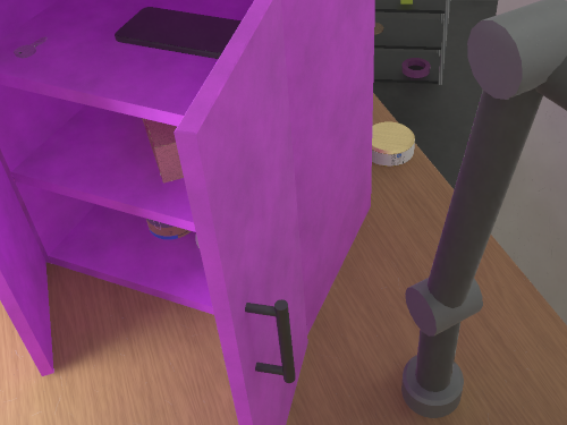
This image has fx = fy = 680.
Who is nearer to the camera, the can at (391, 144) or the phone at (178, 32)?
=> the phone
Which sits in front relative to the camera, the surface at (67, 260) or the surface at (34, 406)?
=> the surface at (34, 406)
What is the distance between the camera and the surface at (87, 291)?
=> 972 millimetres
What's the camera depth reading for the surface at (332, 280)?
=> 944 millimetres
What's the distance from my viewpoint to the surface at (465, 282)?
=> 633 millimetres
Measure the straight-line distance from the can at (391, 144) to the surface at (87, 291).
=> 510 millimetres
For this image, determine the depth of the surface at (447, 366).
=> 746 millimetres
Is it more than 600 millimetres from the camera to the surface at (304, 281)? Return a boolean.
=> true
